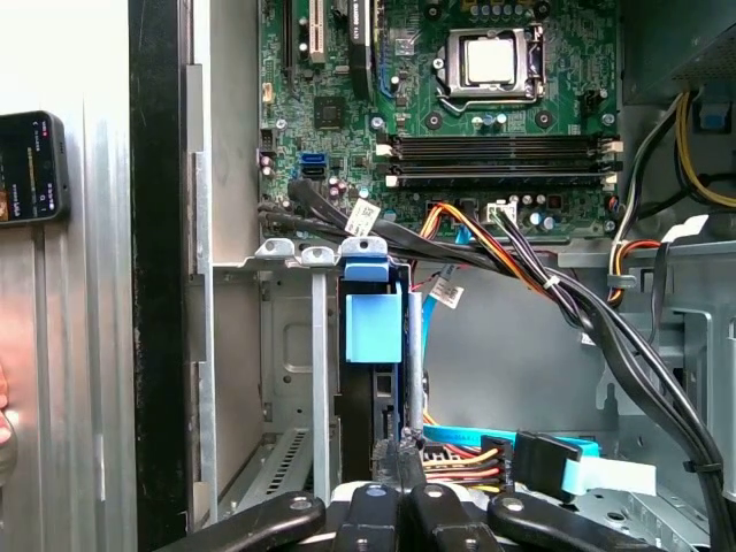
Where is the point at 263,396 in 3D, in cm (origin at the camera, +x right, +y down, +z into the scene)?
(-7.5, 8.3, 32.8)

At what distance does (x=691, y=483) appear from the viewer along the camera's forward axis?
23.8cm

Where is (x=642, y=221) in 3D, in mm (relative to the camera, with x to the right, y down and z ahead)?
(193, -42, 317)

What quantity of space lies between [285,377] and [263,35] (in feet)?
0.794

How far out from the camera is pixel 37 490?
1.122ft

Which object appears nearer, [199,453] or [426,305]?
[199,453]

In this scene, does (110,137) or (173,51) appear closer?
(173,51)

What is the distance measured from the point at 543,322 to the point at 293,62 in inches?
9.99

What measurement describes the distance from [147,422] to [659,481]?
0.927ft

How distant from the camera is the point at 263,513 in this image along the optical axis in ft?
0.327

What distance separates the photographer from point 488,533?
0.289 ft

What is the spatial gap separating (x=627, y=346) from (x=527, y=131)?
15.9 cm

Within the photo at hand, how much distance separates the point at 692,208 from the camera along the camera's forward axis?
12.31 inches

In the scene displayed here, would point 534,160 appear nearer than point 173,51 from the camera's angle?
No

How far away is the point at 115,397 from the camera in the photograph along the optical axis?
339 millimetres

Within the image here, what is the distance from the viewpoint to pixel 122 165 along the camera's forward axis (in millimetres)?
334

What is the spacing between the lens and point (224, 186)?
9.85 inches

